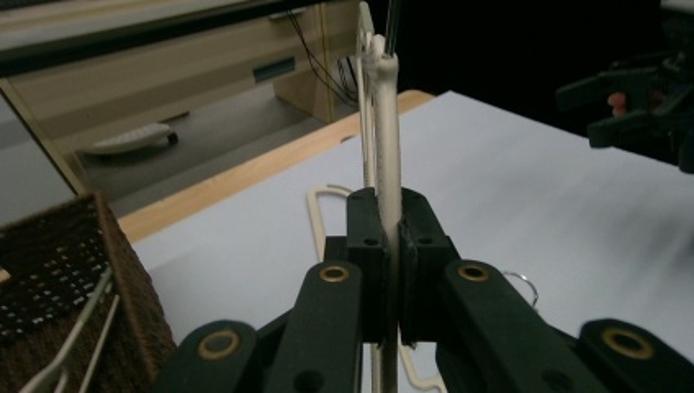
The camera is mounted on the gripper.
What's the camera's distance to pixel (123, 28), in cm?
114.3 centimetres
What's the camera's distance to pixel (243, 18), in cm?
109.6 centimetres
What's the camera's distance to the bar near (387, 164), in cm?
8.5 centimetres
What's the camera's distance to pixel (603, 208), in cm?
44.1 centimetres
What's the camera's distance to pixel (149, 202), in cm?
151.0 centimetres
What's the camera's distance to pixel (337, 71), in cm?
188.8 centimetres
